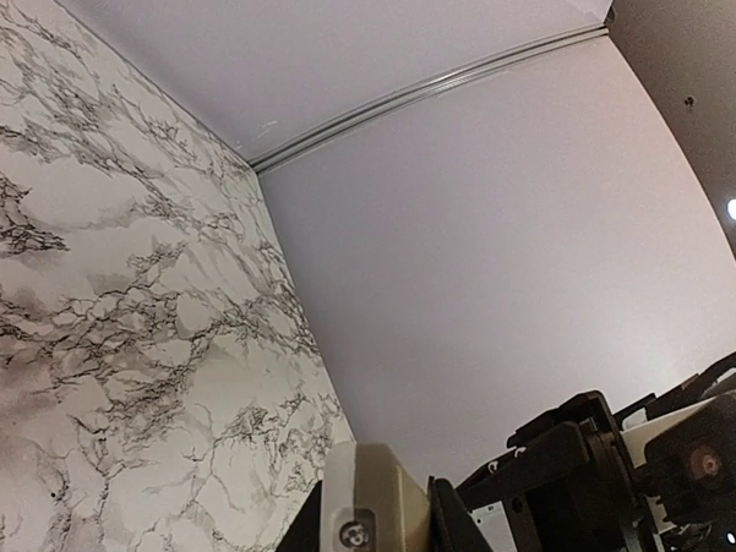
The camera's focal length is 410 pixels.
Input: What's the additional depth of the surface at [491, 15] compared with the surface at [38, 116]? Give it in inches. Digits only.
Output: 17.3
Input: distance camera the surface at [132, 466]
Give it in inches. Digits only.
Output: 9.5
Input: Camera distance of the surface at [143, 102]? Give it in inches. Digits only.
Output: 18.7
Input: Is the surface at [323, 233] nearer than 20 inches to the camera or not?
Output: No
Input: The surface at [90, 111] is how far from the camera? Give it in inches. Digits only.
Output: 13.6
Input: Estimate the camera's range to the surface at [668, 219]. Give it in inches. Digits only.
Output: 29.0
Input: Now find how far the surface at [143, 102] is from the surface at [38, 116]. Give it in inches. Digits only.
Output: 9.1
